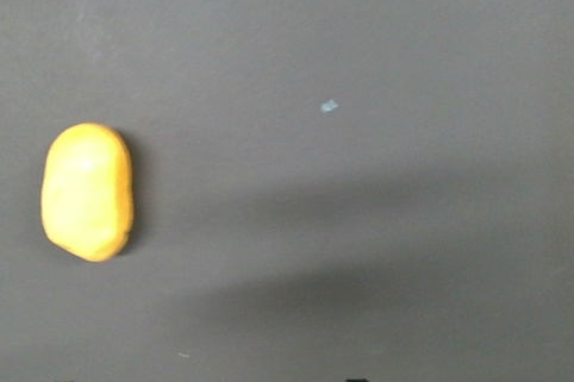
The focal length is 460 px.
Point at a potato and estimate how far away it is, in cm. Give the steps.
Location: (86, 191)
Opposite edges: (87, 123), (87, 260)
Apparent size = 260 - 123 = 137 px
Real size: about 9.5 cm
Depth = focal length * real size / apparent size = 460 * 9.5 / 137 = 31.9 cm
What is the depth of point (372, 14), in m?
0.315
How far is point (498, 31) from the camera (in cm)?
32.0
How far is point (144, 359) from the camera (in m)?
0.380
